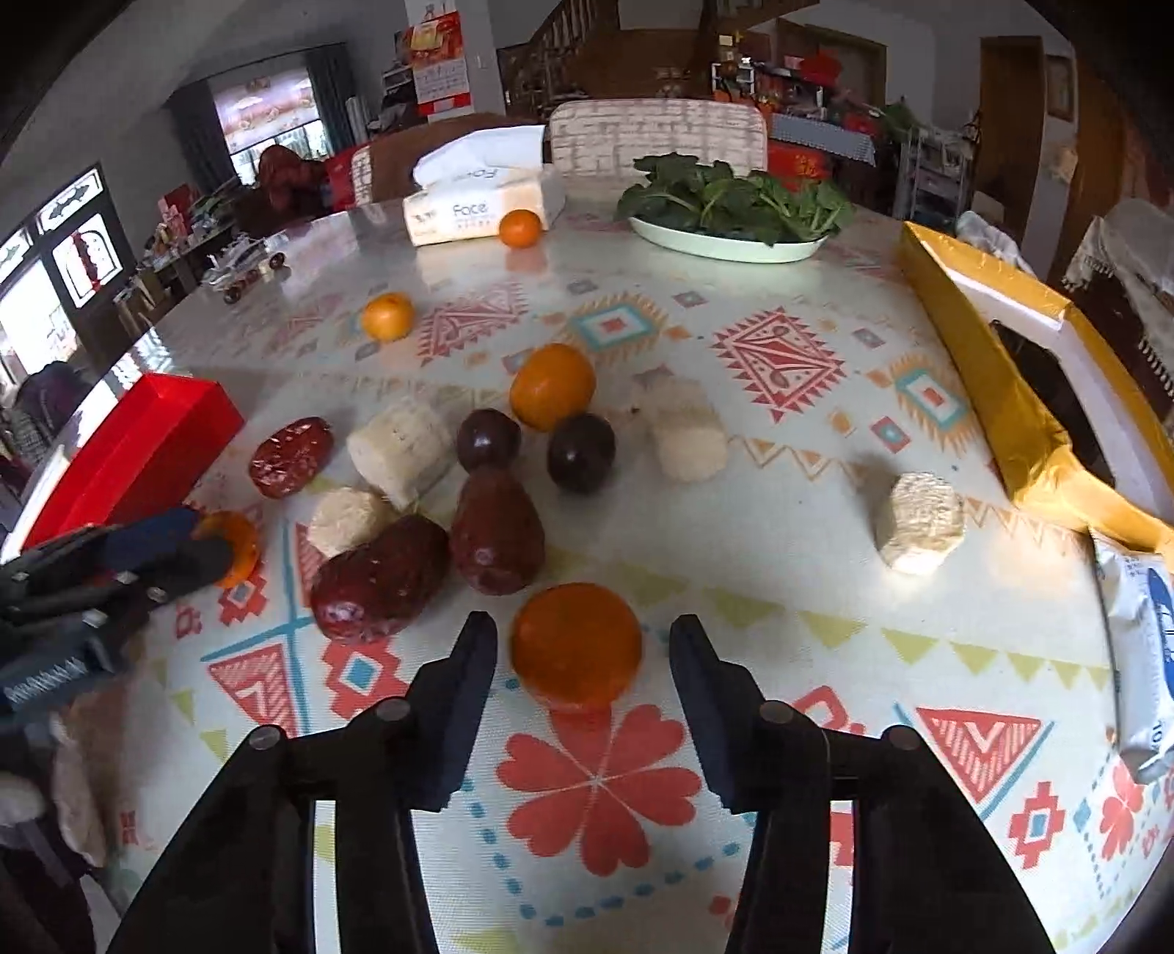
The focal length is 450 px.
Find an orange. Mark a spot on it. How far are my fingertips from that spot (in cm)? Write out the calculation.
Where the fingertips would meet: at (583, 631), depth ≈ 12.9 cm
Orange: at (577, 637), depth ≈ 10.8 cm
Forward = object depth - fingertip depth = 10.8 - 12.9 = -2.1 cm
Right of the fingertips ≈ -0.2 cm
Down from the fingertips ≈ -0.4 cm
Distance = √(forward² + right² + down²) = √((-2.1)² + (-0.2)² + (-0.4)²) = 2.1 cm
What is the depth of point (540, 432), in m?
0.186
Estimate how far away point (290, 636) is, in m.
0.139
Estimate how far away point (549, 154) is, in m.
0.703
